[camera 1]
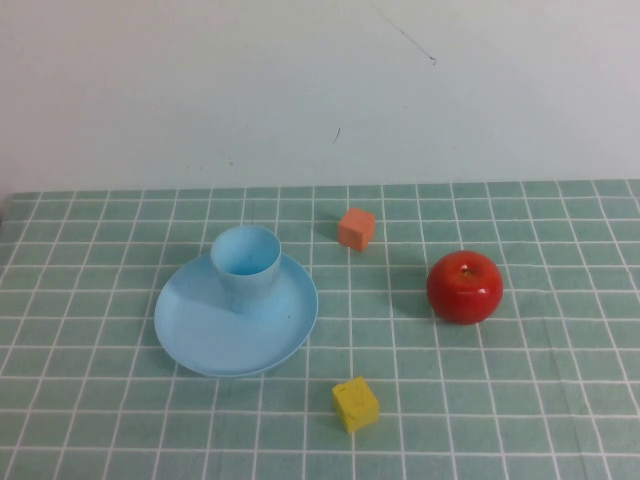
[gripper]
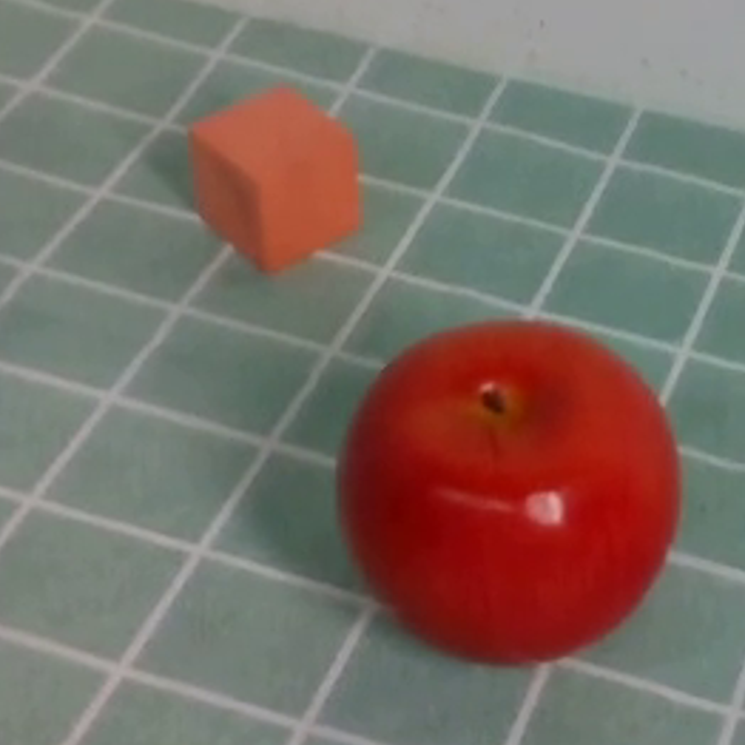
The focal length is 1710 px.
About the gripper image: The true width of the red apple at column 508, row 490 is 8cm.
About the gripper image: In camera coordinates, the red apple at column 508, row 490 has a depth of 38cm.
